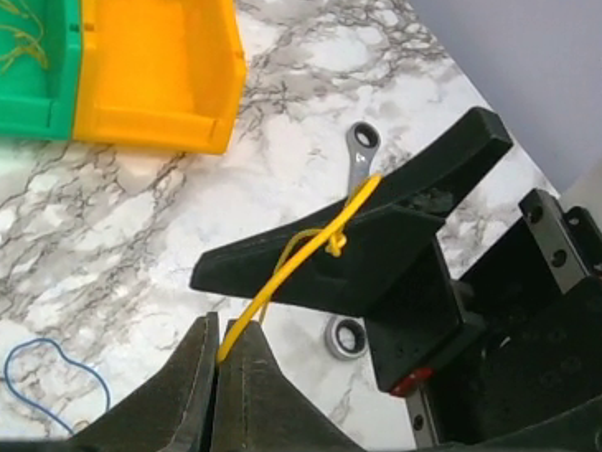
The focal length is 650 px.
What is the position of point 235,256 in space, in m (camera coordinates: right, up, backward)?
(-0.025, -0.012, -0.241)

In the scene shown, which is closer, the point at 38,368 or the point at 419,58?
the point at 38,368

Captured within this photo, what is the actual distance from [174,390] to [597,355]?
127 millimetres

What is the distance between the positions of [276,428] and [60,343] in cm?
37.6

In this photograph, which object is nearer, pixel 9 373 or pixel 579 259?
pixel 579 259

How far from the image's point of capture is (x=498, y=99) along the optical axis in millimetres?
757

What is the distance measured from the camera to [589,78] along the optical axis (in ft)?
2.24

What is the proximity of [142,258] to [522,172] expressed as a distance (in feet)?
1.46

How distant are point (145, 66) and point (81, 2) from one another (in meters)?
0.10

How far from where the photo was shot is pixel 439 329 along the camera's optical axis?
0.23 metres

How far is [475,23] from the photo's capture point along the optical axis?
73.3 cm

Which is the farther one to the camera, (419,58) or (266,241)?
(419,58)

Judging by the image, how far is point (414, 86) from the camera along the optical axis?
0.69m

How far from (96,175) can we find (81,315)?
111mm

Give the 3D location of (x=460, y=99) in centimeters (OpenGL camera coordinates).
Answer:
(17.3, 13.7, -72.3)

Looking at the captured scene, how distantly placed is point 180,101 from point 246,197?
98 millimetres

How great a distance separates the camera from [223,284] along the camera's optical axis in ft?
0.81

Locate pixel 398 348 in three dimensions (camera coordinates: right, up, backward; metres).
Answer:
(0.037, -0.048, -0.251)

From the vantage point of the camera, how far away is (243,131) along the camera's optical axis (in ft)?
1.85

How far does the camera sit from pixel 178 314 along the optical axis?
0.47 m

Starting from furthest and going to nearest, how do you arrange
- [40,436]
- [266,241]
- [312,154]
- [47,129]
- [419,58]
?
[419,58]
[312,154]
[47,129]
[40,436]
[266,241]

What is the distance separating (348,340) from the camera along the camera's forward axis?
0.53 metres

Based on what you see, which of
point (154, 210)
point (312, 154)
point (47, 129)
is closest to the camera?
point (47, 129)
